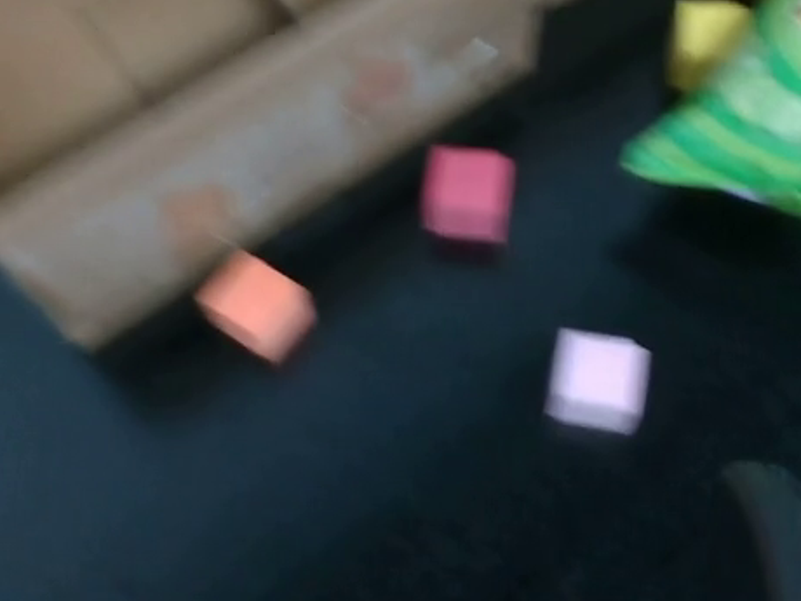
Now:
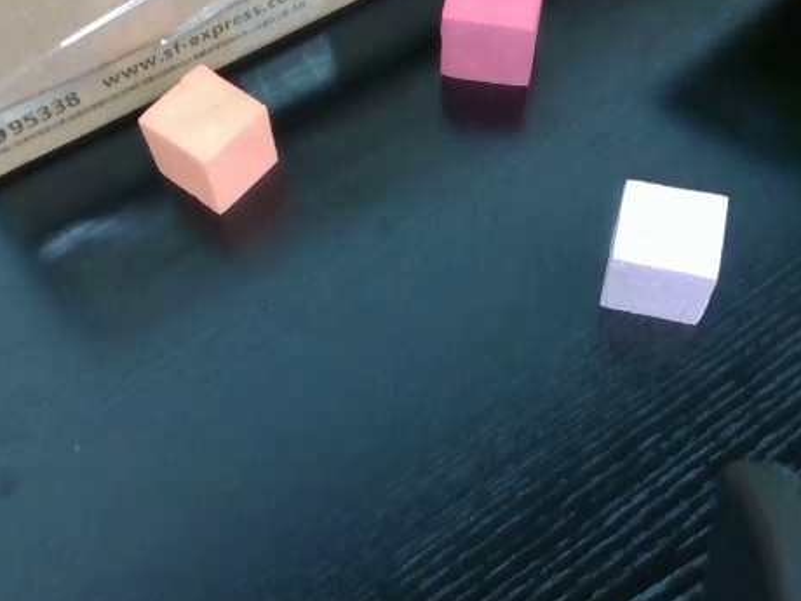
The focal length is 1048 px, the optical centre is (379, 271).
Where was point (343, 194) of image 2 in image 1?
[360, 339]
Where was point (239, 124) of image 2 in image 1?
[279, 302]
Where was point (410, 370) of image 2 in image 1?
[420, 483]
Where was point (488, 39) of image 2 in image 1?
[462, 212]
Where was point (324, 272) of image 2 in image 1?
[351, 406]
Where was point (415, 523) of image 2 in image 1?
out of view
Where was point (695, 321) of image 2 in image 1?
[627, 433]
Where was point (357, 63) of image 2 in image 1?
[362, 224]
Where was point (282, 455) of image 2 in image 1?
[333, 556]
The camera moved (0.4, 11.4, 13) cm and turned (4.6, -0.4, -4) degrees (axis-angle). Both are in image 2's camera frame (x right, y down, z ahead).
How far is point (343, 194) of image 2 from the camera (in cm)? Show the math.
Match in image 1: (360, 339)
Lens distortion: small
With the camera's turn undone = (360, 339) rotated by (-4.6, 0.4, 4) degrees = (359, 423)
Parallax in y = 423 - 194 = 229 px
Pixels from centre = 423 - 271 = 152 px
Depth = (focal length · move down - pixels from centre · move ahead) / parallax = (1048 · 11.4 - 152 · 13) / 229 = (11947.2 - 1976) / 229 = 9971.2 / 229 = 43.5 cm
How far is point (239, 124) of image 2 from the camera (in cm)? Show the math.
Match in image 1: (279, 302)
Lens distortion: small
With the camera's turn undone = (279, 302) rotated by (-4.6, 0.4, 4) degrees = (281, 380)
Parallax in y = 380 - 124 = 256 px
Pixels from centre = 380 - 271 = 109 px
Depth = (focal length · move down - pixels from centre · move ahead) / parallax = (1048 · 11.4 - 109 · 13) / 256 = (11947.2 - 1417) / 256 = 10530.2 / 256 = 41.1 cm
